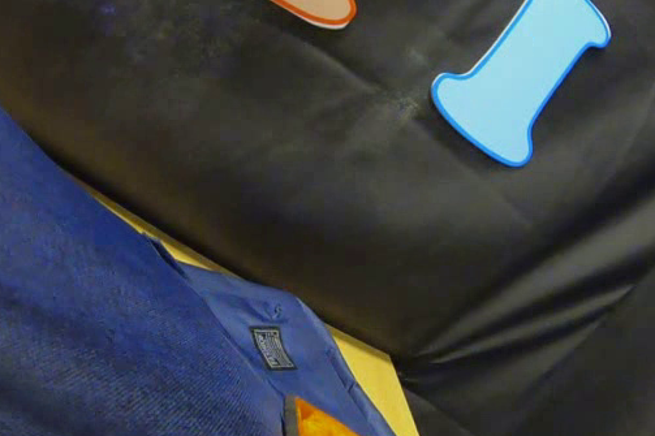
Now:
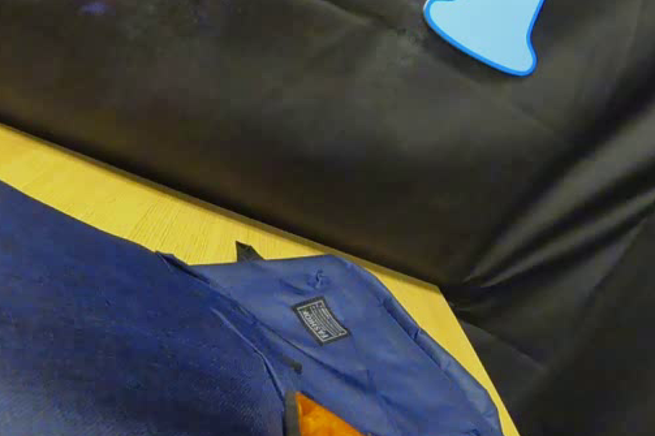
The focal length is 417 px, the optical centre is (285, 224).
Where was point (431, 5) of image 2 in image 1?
[441, 82]
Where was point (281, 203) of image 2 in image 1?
[249, 254]
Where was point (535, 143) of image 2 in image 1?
[513, 232]
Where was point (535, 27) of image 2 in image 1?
[539, 119]
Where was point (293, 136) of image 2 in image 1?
[273, 192]
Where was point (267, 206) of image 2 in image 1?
[234, 255]
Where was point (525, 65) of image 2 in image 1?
[519, 156]
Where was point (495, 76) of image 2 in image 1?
[488, 163]
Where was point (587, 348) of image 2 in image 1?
[526, 430]
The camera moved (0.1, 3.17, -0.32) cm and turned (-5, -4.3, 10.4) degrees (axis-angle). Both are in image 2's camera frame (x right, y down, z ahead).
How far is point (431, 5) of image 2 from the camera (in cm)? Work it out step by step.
In image 1: (441, 82)
Lens distortion: too large to triangulate
Depth ≈ 37.8 cm
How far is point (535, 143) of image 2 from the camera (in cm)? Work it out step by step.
In image 1: (513, 232)
Lens distortion: too large to triangulate
Depth ≈ 45.7 cm
